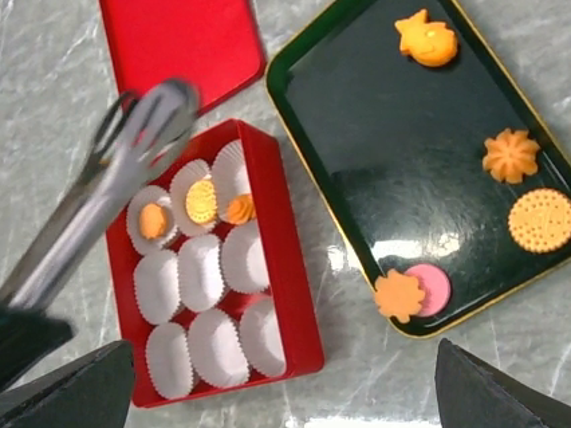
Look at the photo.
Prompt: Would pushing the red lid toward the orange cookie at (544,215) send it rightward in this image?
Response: yes

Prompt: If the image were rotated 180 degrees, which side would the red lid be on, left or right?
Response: right

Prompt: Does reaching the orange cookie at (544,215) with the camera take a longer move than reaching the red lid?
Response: no

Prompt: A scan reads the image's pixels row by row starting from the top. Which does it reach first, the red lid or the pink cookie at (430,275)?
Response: the red lid

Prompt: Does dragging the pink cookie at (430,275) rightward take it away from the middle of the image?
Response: yes

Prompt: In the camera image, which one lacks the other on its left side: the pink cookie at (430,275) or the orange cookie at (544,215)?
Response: the pink cookie

